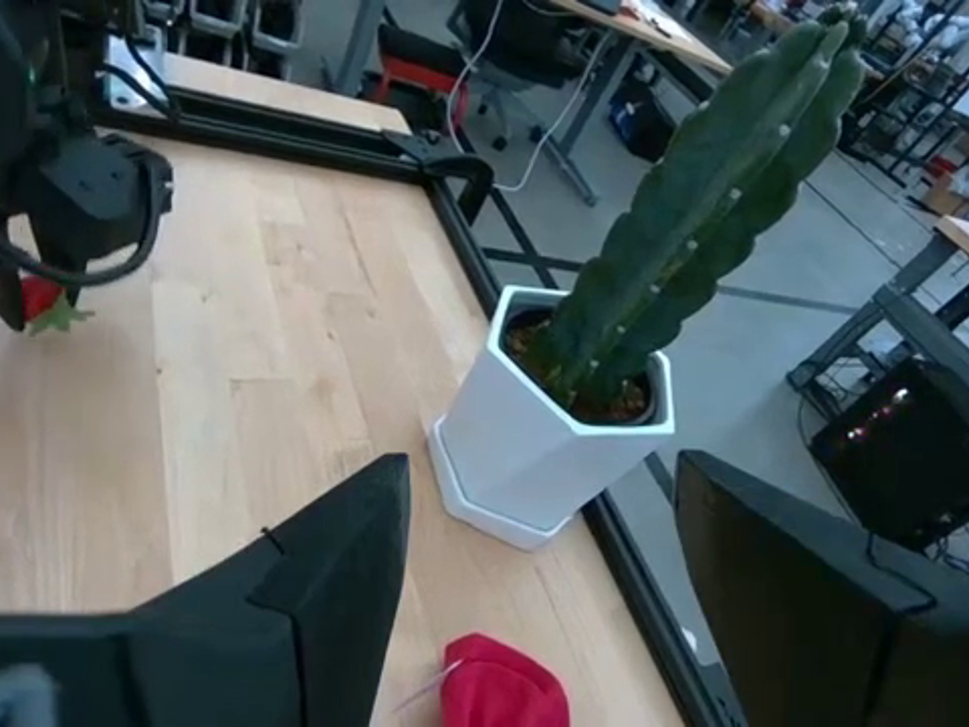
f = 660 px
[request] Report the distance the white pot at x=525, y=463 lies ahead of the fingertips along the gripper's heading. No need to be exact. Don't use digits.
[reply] twenty-six centimetres
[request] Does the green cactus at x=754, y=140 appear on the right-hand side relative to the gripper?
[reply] yes
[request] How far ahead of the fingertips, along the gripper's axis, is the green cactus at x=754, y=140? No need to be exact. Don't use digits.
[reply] twenty-three centimetres
